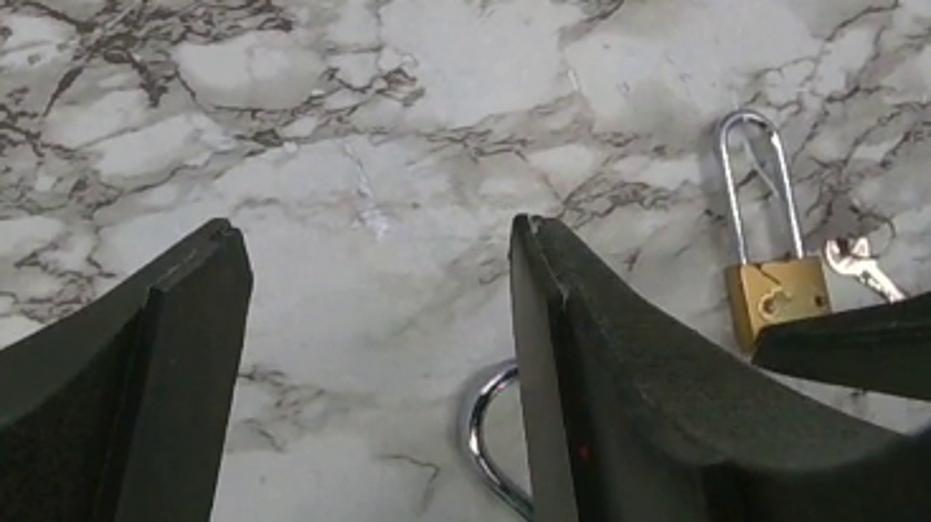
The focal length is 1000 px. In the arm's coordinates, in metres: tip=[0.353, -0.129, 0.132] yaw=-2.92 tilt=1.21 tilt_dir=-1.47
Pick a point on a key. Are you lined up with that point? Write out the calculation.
Key: at (863, 269)
Where the gripper would land if lowered straight down: (259, 325)
Offset right in the picture ≈ 0.192 m
Offset up in the picture ≈ 0.022 m
Picture right, in the arm's axes = (cos(yaw), sin(yaw)) = (cos(-2.92), sin(-2.92)) = (-0.976, -0.220)
Picture up, in the arm's axes = (-sin(yaw), cos(yaw)) = (0.220, -0.976)
Move = offset right × picture right + offset up × picture up = 0.192 × (-0.976, -0.220) + 0.022 × (0.220, -0.976) = (-0.183, -0.064) m
Goal = tip + move = (0.353, -0.129) + (-0.183, -0.064) = (0.170, -0.193) m
Length of the move = √((-0.183)² + (-0.064)²) = 0.194 m
Lined up (within 0.02 m)? 0.194 ≥ 0.02, so no
